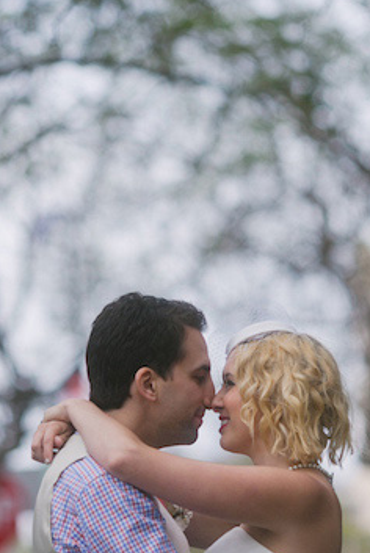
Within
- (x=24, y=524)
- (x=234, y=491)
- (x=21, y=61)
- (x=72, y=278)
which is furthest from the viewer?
(x=24, y=524)

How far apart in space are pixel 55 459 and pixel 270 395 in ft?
1.65

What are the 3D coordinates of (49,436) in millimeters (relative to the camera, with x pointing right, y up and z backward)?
(-308, -363, -3209)

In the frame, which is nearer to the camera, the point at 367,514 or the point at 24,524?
the point at 24,524

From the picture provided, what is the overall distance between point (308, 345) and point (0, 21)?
25.1 ft

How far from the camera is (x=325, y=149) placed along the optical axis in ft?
40.4

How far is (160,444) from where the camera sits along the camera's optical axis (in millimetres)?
3196

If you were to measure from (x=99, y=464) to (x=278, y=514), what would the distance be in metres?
0.41

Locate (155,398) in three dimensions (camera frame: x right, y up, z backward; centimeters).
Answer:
(-6, -27, -314)

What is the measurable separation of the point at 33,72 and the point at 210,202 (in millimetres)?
3471

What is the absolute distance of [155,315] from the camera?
10.3ft

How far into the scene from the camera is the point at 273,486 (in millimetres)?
3028

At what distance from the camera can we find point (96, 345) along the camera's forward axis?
3.18 m

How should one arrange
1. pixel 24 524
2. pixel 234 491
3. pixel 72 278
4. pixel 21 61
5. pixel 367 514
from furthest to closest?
1. pixel 367 514
2. pixel 24 524
3. pixel 72 278
4. pixel 21 61
5. pixel 234 491

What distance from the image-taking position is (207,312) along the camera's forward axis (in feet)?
11.5

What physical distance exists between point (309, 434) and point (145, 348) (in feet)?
1.34

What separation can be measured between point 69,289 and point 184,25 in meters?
3.60

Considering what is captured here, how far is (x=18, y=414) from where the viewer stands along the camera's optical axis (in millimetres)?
13514

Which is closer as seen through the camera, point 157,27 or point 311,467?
point 311,467

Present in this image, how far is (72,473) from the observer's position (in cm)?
304

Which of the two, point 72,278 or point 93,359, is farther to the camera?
point 72,278

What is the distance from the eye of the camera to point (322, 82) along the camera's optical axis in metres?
11.6

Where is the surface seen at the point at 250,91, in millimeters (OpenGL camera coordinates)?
(553, 1569, -11798)
